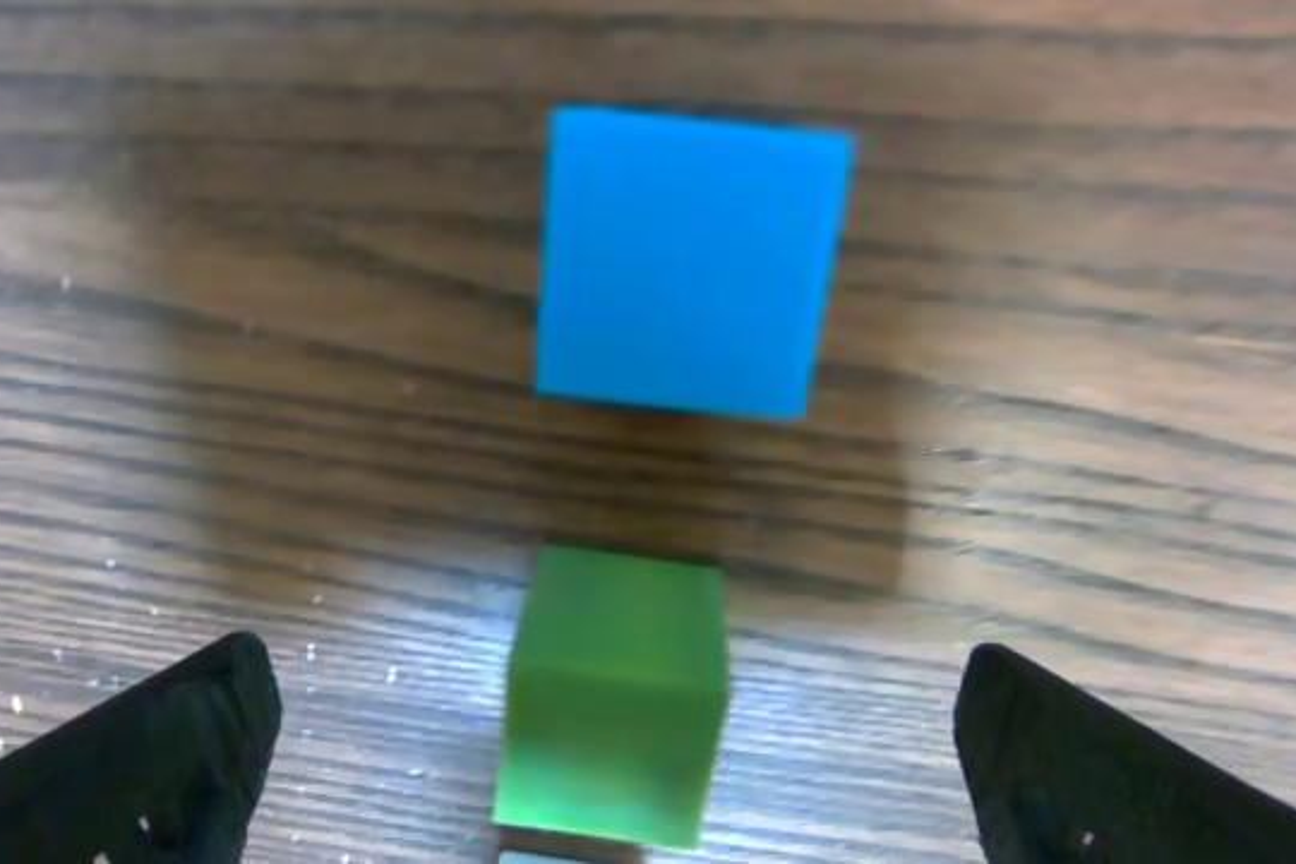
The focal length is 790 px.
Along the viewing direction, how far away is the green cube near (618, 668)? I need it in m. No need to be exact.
0.09 m
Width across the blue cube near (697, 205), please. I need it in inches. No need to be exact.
1 in
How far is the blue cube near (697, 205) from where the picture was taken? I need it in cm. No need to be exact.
7 cm
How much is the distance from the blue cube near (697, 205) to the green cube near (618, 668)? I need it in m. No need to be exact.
0.05 m
